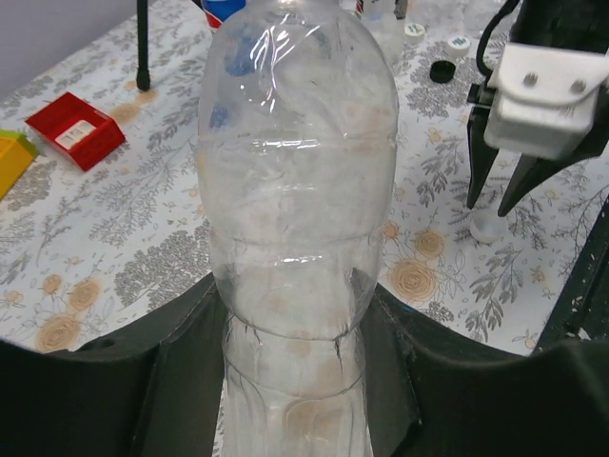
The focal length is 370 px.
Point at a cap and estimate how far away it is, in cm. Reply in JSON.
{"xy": [442, 69], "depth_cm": 46.4}
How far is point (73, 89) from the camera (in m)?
0.520
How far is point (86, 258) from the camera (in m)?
0.375
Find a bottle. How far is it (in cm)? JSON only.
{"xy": [299, 104], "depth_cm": 9.1}
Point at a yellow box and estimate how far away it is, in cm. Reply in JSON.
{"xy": [17, 152], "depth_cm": 43.0}
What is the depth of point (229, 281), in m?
0.105
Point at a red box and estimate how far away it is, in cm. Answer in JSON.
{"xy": [62, 123], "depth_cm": 47.6}
